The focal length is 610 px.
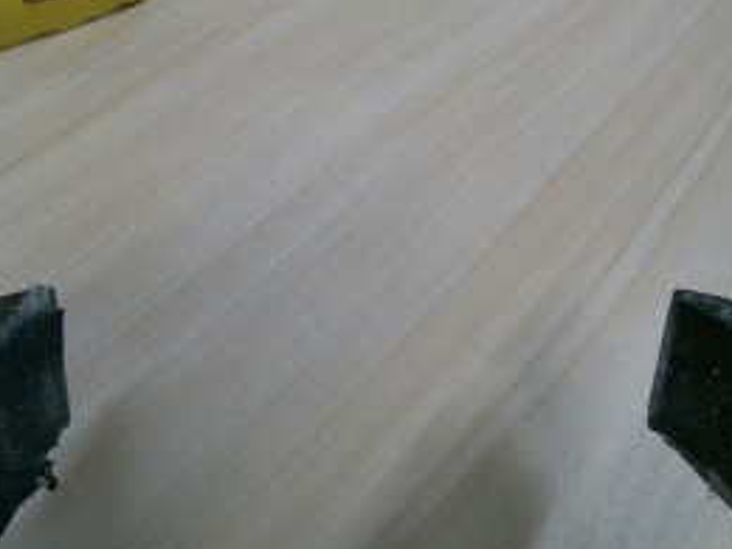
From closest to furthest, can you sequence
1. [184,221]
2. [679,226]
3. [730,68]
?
[184,221], [679,226], [730,68]

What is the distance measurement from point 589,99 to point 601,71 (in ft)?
0.042

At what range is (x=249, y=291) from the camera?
120 mm

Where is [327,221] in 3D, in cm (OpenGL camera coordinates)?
(-0.9, 1.2, -13.2)

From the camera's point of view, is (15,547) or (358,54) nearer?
(15,547)

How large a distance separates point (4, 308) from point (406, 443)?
0.071 m

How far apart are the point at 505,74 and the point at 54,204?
0.383 ft

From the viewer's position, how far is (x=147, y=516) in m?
0.097

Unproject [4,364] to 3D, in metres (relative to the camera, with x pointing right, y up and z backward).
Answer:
(-0.042, -0.010, -0.066)

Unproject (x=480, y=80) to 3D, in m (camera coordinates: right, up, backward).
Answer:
(0.029, 0.051, -0.162)

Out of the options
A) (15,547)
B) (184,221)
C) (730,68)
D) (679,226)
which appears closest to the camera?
(15,547)

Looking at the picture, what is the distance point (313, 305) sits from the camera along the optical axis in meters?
0.122

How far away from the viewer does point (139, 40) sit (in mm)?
146

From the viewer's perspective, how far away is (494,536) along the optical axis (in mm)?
108

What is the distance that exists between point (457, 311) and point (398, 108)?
0.181ft

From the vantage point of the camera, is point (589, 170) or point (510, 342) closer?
point (510, 342)

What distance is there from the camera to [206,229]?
4.92 inches

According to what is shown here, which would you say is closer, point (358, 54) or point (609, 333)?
point (609, 333)

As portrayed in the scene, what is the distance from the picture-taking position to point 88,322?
110 millimetres

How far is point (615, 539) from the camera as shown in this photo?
0.112 m

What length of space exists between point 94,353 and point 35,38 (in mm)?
84

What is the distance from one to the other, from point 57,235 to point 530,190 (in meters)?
0.105

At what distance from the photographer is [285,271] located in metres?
0.124
